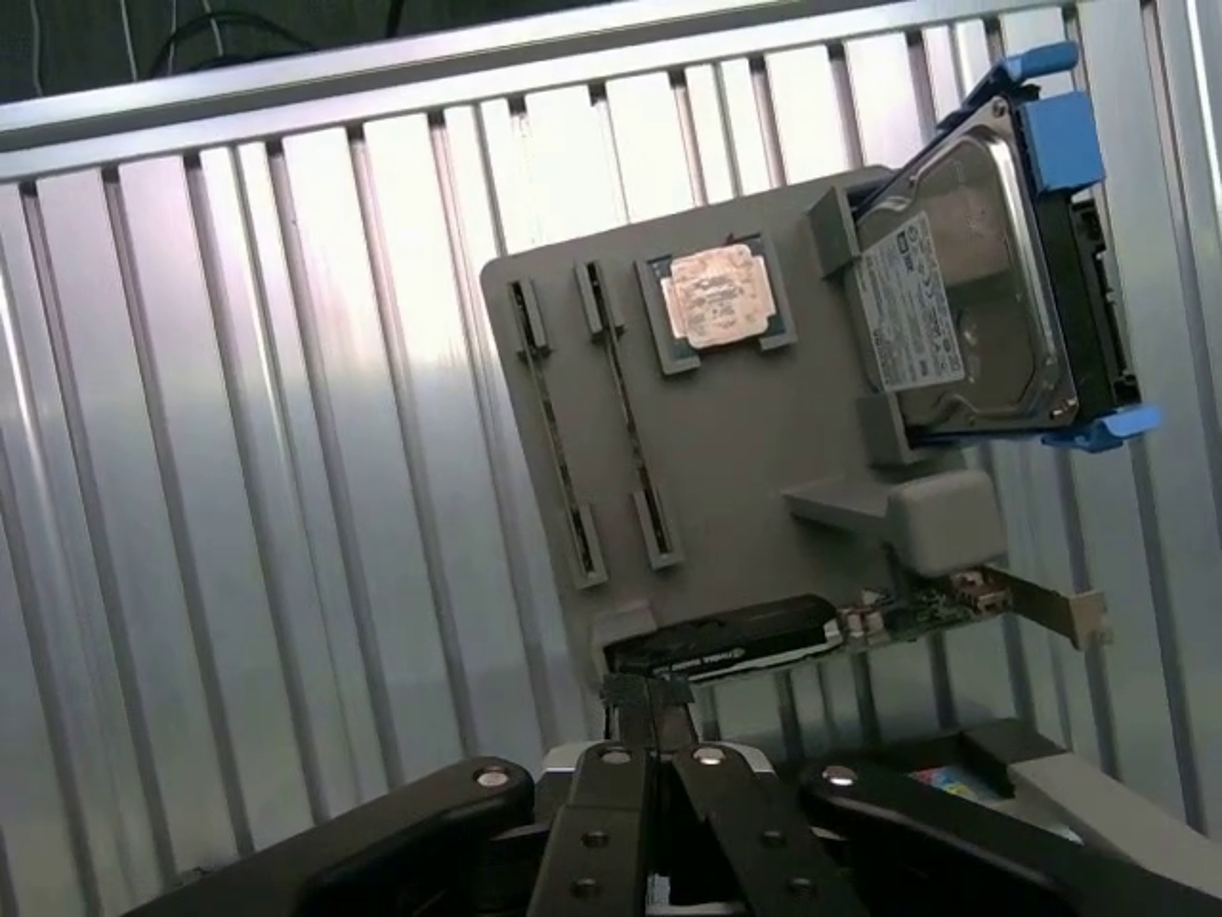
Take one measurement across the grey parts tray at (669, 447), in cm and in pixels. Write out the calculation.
Actual size ≈ 16.7 cm
Edges: (529, 466), (866, 380)
Apparent size = sqrt((866 - 529)^2 + (466 - 380)^2) = 348 px
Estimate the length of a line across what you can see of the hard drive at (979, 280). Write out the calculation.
Actual size ≈ 10.4 cm
Edges: (945, 130), (1015, 433)
Apparent size = sqrt((1015 - 945)^2 + (433 - 130)^2) = 311 px
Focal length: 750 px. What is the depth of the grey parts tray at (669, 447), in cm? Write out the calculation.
Depth = focal length * actual size / apparent size = 750 * 16.7 / 348 = 36.0 cm
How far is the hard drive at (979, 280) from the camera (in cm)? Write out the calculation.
Depth = focal length * actual size / apparent size = 750 * 10.4 / 311 = 25.1 cm
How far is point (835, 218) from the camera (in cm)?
33.3
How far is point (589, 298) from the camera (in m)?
0.337
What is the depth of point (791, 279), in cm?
36.1
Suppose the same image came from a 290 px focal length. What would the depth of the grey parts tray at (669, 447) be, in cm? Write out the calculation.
Depth = focal length * actual size / apparent size = 290 * 16.7 / 348 = 13.9 cm
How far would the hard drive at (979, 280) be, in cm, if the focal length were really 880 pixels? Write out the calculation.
Depth = focal length * actual size / apparent size = 880 * 10.4 / 311 = 29.4 cm
